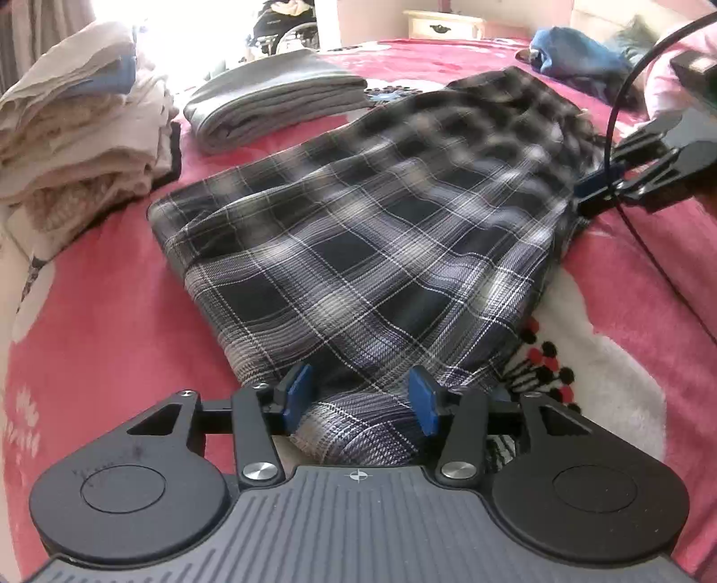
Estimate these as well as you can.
I want the one farther from the camera, the folded grey garment located at (273, 94) or the pink flowered blanket located at (103, 323).
=> Probably the folded grey garment.
So how far away from us is the blue garment located at (578, 49) in this picture, in cm? Round it.
=> It's roughly 49 cm from the lens.
How far into the scene is the surface at (318, 116), counting from the camera, in cm? Round it.
=> Roughly 40 cm from the viewpoint.
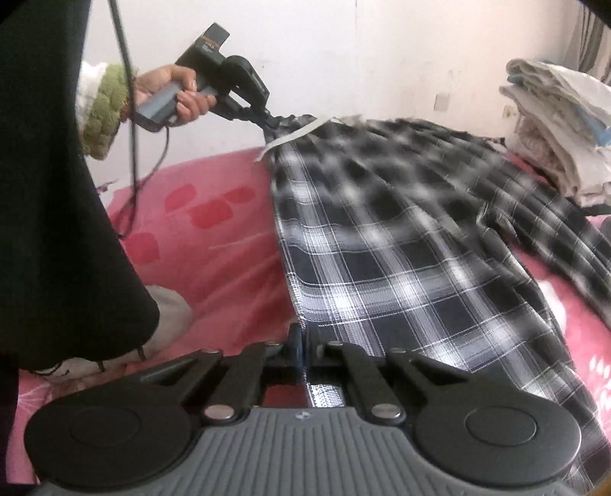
I want the one farther from the camera, the pink bed located at (214, 252) or the surface at (209, 90).
=> Probably the surface at (209, 90).
So how far away from us is the plaid garment located at (401, 244) in this picture, in cm? Round it.
=> It's roughly 25 cm from the lens.
How far into the scene is the surface at (162, 153), counting from the camera, in cm? Round it.
=> Roughly 105 cm from the viewpoint.
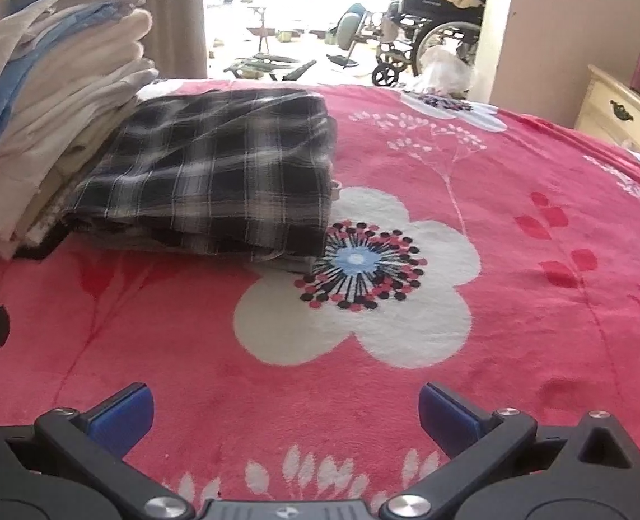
I want the one farther from the camera, the surface at (220, 249) or the wheelchair located at (431, 27).
=> Probably the wheelchair located at (431, 27).
So how far away from us is the surface at (211, 178) in this picture, in cm? Round it.
=> It's roughly 35 cm from the lens.
How far into the scene is the surface at (543, 397), counting from the camera, in cm? Round it.
=> Roughly 28 cm from the viewpoint.
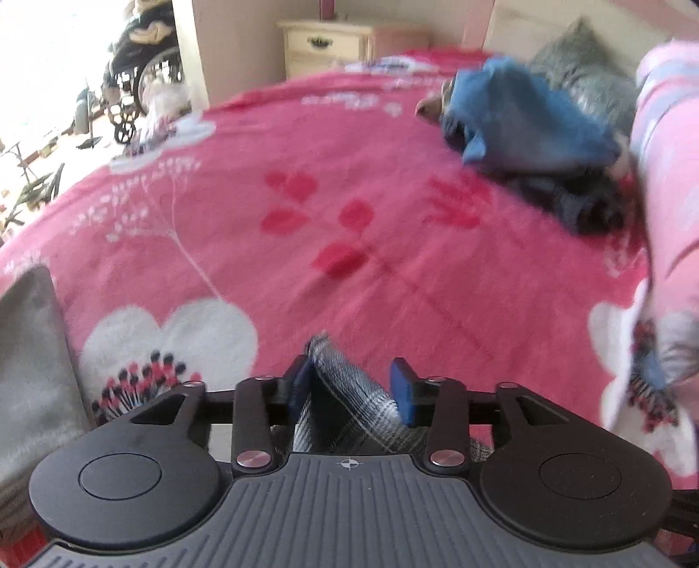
I want the one farther from the camera, the nightstand located at (323, 43) or the surface at (495, 134).
=> Probably the nightstand located at (323, 43).
So how far away from us is the grey pillow located at (585, 78) in this picture, in cm? Round it.
=> It's roughly 55 cm from the lens.
How far into the scene is the surface at (186, 441), counting from the camera, in cm? Round it.
=> Roughly 6 cm from the viewpoint.
